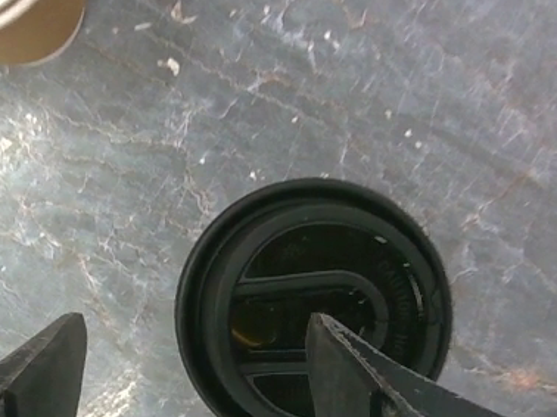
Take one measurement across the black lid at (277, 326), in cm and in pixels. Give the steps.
Real size ≈ 8.5 cm
Edge pixels: (193, 381), (424, 233)
Size in pixels = √((424 − 193)² + (381 − 233)²) = 274 px
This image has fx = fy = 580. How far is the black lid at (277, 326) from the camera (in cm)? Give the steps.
Depth = focal length × real size ÷ size in pixels = 580 × 8.5 ÷ 274 = 18.0 cm
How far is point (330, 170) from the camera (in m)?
0.28
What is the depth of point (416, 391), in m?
0.09
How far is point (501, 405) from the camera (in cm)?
28.7
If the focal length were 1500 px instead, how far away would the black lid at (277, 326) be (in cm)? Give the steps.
Depth = focal length × real size ÷ size in pixels = 1500 × 8.5 ÷ 274 = 46.5 cm
